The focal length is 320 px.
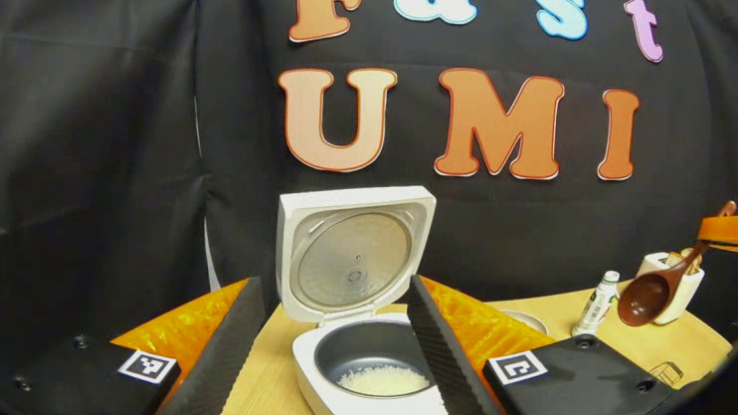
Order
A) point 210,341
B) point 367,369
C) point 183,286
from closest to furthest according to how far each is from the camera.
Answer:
point 210,341 < point 367,369 < point 183,286

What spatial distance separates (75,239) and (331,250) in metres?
0.555

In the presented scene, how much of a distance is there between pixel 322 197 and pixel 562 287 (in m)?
0.890

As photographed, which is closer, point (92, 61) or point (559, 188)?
point (92, 61)

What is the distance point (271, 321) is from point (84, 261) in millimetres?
464

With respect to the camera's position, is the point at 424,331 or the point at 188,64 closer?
the point at 424,331

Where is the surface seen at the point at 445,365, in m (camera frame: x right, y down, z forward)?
(0.028, 0.065, 0.099)

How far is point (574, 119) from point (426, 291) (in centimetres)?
88.0

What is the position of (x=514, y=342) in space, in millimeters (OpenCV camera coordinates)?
(52, 56, 95)

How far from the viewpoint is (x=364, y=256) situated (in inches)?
17.95

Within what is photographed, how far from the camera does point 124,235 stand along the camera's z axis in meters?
0.598

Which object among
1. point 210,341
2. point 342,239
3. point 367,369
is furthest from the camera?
point 367,369

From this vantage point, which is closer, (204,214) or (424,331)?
(424,331)

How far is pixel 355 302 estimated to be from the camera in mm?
494

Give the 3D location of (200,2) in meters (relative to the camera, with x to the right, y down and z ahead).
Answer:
(-0.550, -0.745, 0.725)

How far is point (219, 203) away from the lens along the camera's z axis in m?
0.910

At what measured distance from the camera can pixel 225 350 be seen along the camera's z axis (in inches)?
3.91

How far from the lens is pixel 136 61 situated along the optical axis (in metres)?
0.556

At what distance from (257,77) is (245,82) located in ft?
0.133

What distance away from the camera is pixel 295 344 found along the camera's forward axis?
17.20 inches

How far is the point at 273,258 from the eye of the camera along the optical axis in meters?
0.990

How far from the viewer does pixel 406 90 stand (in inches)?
30.97

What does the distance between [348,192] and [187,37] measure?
832 mm
